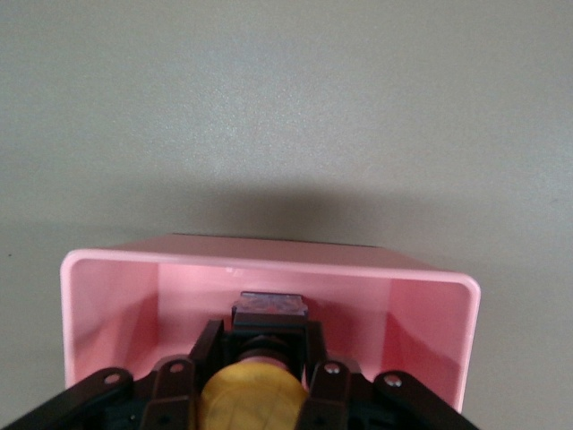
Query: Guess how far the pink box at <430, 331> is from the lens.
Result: 5.9 inches.
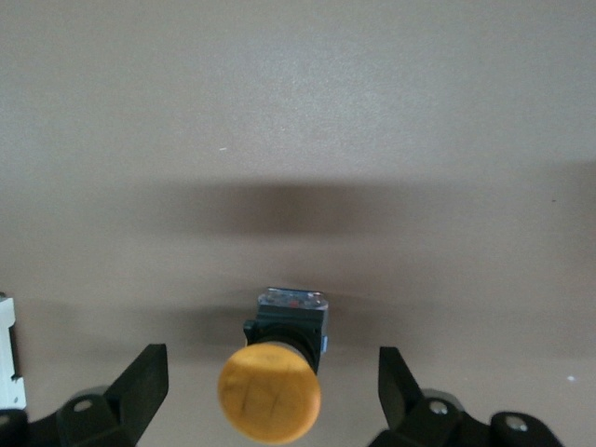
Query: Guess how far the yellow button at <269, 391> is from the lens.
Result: 5.0 inches.
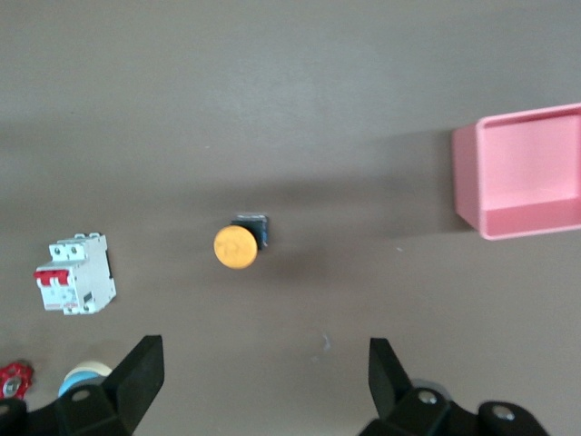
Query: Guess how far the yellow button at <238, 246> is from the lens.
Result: 12.3 inches.
